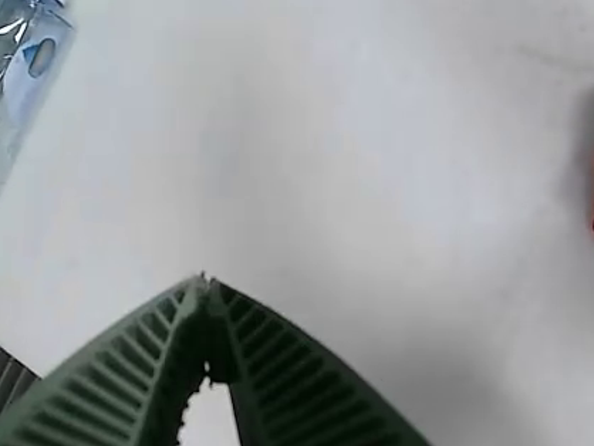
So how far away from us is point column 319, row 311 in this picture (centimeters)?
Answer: Estimated at 32.8 cm.
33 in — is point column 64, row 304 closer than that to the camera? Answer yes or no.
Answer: yes
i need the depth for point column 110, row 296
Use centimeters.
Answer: 38.6 cm from the camera.
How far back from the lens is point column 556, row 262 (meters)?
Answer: Somewhere near 0.289 m.
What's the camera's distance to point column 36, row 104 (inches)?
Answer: 17.9 in or so.
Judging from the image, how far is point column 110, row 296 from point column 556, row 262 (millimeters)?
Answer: Roughly 246 mm in a straight line.
